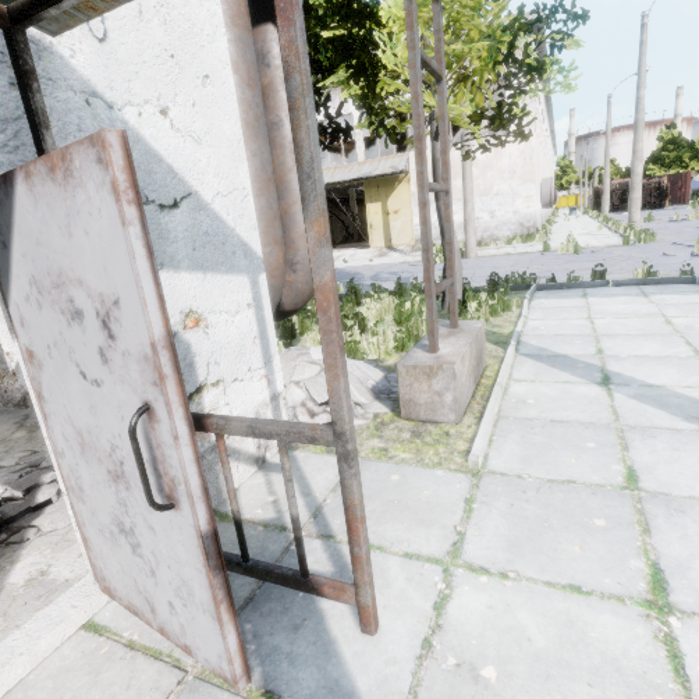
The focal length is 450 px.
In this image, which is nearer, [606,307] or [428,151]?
[606,307]

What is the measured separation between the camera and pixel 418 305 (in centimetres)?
847

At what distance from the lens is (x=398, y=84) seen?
728cm

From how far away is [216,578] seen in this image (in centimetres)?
173

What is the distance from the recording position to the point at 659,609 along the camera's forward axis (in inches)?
83.6

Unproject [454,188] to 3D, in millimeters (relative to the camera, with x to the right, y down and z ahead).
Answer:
(5698, -8742, 24185)

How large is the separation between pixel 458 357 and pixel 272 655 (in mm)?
2895

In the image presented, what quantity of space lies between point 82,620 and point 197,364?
5.29 ft

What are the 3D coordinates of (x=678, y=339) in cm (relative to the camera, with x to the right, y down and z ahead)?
(430, -14, 583)

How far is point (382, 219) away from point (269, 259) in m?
22.7

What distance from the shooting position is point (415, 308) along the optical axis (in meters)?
8.94

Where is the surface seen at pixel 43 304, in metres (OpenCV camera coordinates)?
(-1.28, -0.19, 1.86)

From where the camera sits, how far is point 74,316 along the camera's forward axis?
174 cm

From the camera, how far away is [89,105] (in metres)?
2.45

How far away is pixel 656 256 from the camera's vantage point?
13010mm

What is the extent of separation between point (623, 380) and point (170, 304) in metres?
4.52

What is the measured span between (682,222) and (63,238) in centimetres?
3015

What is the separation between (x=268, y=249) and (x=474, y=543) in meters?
3.44

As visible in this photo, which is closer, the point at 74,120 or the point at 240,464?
the point at 74,120

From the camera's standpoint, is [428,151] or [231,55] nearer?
[231,55]

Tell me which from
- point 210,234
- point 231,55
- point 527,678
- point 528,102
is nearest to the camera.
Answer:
point 527,678

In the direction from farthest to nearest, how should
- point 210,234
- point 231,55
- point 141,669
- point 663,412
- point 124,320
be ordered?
1. point 231,55
2. point 663,412
3. point 210,234
4. point 141,669
5. point 124,320

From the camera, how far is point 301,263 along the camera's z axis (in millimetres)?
5616
